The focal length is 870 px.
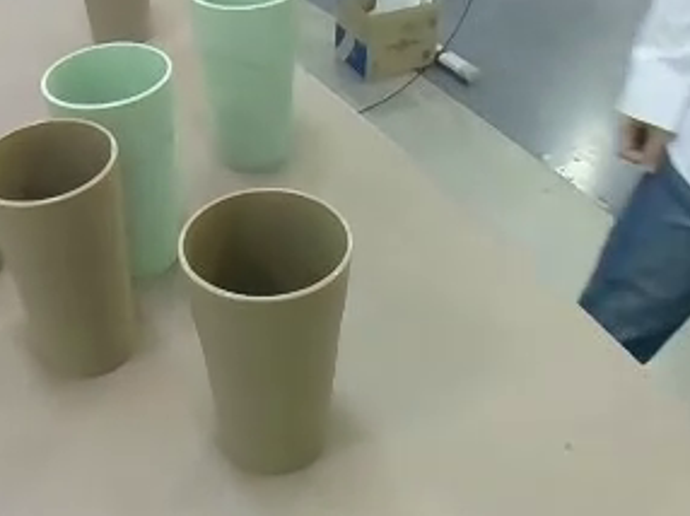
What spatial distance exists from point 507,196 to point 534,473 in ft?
5.79

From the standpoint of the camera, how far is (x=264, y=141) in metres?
0.73

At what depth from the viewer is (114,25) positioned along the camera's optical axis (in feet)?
2.98

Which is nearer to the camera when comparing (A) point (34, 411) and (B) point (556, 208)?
(A) point (34, 411)

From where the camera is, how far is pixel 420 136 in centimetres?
243.6

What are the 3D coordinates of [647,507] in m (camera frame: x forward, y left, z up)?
(0.505, -0.193, -0.150)

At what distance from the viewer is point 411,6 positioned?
2.56 m

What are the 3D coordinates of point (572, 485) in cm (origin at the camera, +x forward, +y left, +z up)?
(51.6, -14.5, -13.9)

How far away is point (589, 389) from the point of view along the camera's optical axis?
0.58m

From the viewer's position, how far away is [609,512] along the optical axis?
502 mm

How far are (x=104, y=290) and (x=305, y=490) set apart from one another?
6.92 inches

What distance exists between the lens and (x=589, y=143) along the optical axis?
2450 mm

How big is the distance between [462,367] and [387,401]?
6.1cm

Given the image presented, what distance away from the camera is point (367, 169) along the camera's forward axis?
2.480ft

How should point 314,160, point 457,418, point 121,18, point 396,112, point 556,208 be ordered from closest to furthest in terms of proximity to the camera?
point 457,418 < point 314,160 < point 121,18 < point 556,208 < point 396,112

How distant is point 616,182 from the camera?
2.31 m

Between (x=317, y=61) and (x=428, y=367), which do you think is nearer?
(x=428, y=367)

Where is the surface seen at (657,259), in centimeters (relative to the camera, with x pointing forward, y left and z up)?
(91.9, -34.5, 0.6)

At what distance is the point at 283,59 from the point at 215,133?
0.324 ft

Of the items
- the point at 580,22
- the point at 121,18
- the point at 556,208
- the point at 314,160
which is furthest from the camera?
the point at 580,22

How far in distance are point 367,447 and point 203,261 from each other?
16.5 centimetres

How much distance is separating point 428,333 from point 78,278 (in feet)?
0.81

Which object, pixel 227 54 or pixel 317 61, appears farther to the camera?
pixel 317 61
